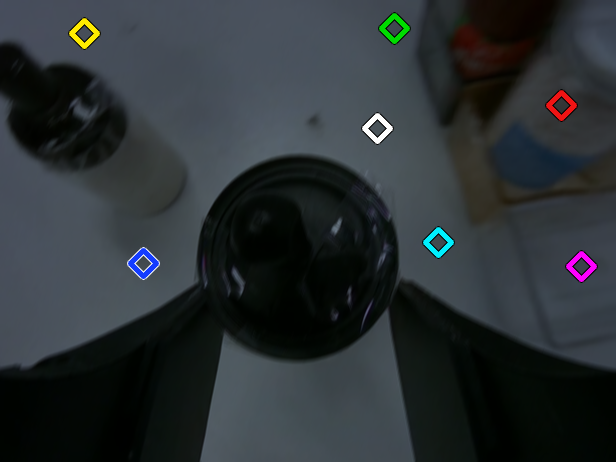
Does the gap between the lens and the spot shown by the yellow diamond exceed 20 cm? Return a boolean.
True
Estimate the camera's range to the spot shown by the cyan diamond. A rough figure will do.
Around 29 cm
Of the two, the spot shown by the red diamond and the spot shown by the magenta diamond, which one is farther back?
The spot shown by the magenta diamond
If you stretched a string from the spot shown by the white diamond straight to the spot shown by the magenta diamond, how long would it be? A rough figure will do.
Around 18 cm
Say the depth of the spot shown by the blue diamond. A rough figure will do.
Around 30 cm
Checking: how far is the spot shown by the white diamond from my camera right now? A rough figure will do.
Around 31 cm
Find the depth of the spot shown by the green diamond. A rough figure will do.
Around 33 cm
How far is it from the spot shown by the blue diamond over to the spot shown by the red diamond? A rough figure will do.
Around 28 cm
